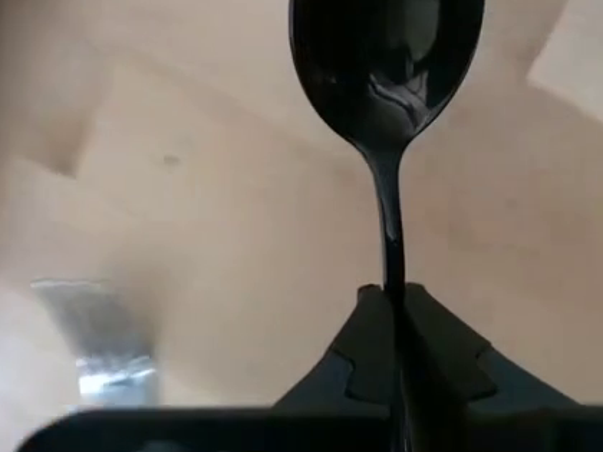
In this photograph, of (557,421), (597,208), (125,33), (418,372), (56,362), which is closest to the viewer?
(557,421)

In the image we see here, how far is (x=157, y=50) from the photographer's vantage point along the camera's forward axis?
0.150 meters

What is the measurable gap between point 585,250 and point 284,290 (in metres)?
0.095

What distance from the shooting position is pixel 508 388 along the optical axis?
0.059 m

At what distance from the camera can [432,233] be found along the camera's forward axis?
0.466ft

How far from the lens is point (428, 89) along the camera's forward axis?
0.303 ft

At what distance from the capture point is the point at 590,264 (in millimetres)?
133

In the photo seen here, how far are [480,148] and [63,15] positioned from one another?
135mm

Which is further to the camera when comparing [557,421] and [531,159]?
[531,159]

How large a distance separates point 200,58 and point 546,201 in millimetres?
114

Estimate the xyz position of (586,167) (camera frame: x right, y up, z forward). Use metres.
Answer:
(0.084, 0.017, 0.128)

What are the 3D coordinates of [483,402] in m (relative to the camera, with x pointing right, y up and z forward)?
(0.023, -0.022, 0.056)

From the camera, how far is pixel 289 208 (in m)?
0.151

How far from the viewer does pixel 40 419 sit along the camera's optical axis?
189 millimetres

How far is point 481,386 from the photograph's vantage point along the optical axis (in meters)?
0.060

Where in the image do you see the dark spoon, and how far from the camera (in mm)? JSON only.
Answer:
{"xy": [386, 40], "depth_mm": 91}

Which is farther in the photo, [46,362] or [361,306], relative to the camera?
[46,362]

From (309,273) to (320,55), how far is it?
7.8 centimetres
